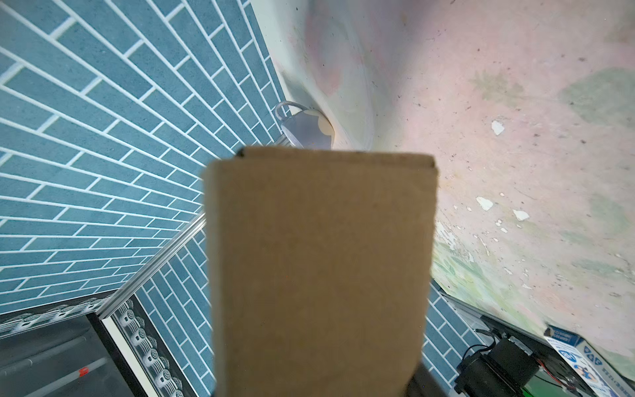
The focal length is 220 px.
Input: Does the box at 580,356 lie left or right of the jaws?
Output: right
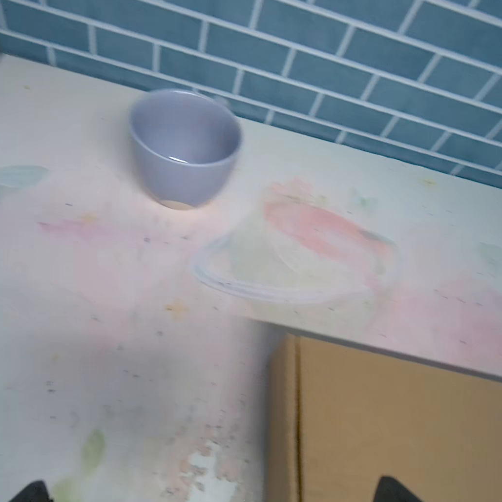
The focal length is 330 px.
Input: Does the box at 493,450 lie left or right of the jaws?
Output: right
